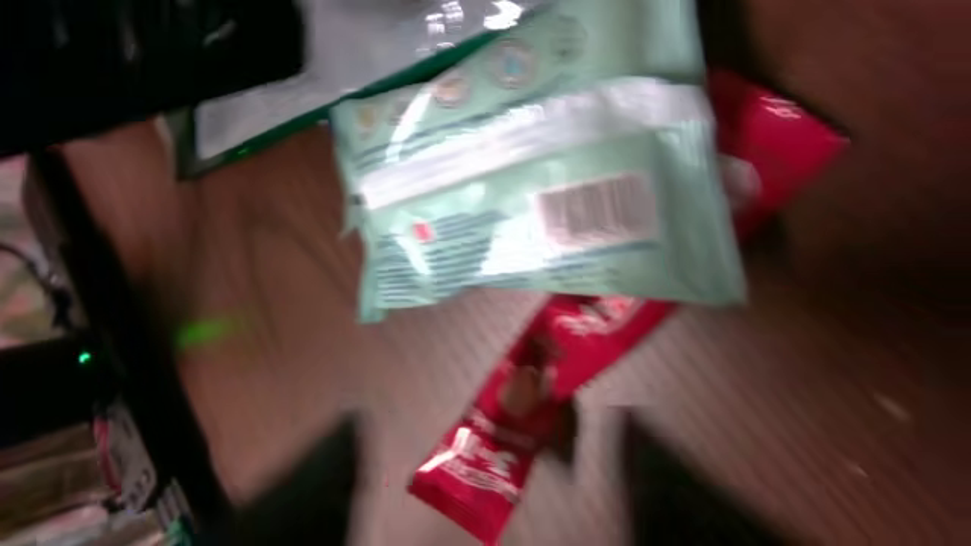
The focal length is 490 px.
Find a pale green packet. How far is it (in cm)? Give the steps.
Position in the image: (531, 166)
Edges: (511, 31), (551, 290)
Apparent size = √((551 - 511)² + (290 - 31)²) = 262 px
True size ≈ 6.9 cm
Distance from the camera = focal length × true size / apparent size = 490 × 6.9 / 262 = 12.9 cm
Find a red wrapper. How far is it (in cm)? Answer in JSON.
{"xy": [777, 144], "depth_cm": 11.6}
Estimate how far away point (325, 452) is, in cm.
7.4
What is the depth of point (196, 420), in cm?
32.9
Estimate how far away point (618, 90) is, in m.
0.11
